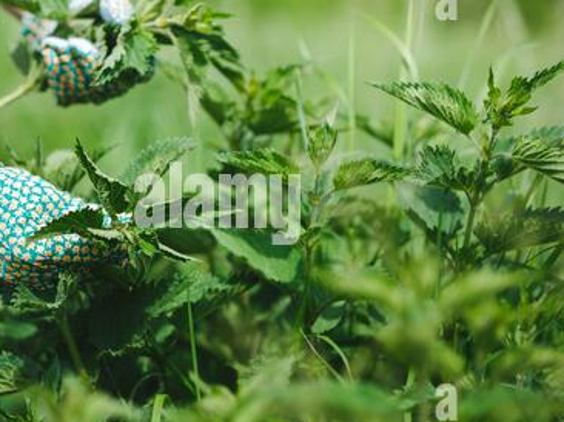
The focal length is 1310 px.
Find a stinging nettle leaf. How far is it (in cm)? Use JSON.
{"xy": [436, 102], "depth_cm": 108.8}
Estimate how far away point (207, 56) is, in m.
1.260
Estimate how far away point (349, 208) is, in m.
1.297
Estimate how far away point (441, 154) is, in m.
1.106
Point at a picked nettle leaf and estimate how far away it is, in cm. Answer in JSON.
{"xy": [105, 185], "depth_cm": 107.2}
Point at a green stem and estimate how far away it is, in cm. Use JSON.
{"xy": [193, 351], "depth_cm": 110.3}
